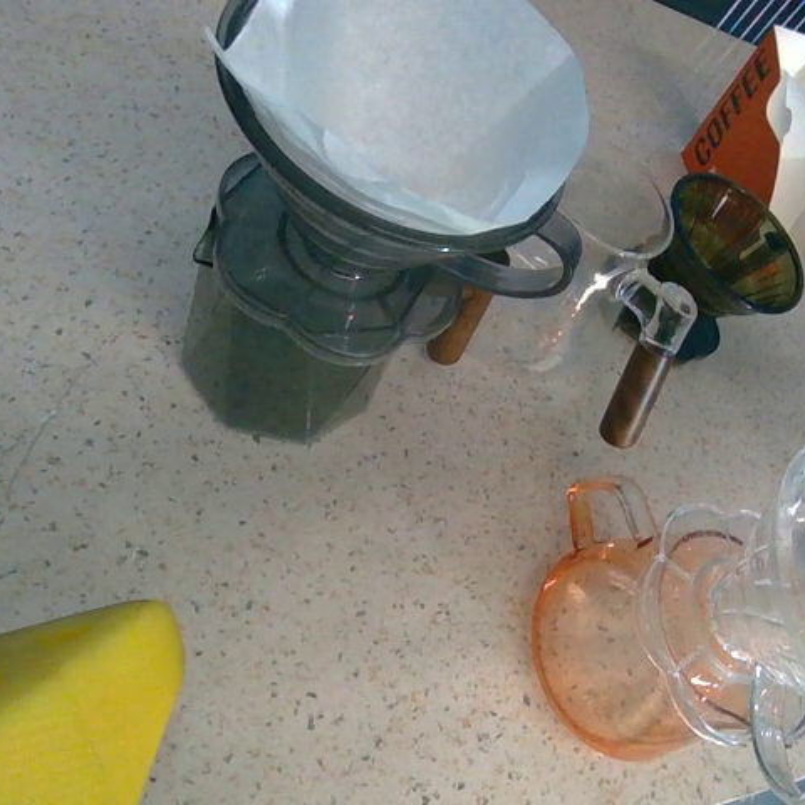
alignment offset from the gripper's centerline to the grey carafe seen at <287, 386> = 85 millimetres to the left / 39 millimetres down
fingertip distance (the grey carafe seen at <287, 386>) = 188 millimetres
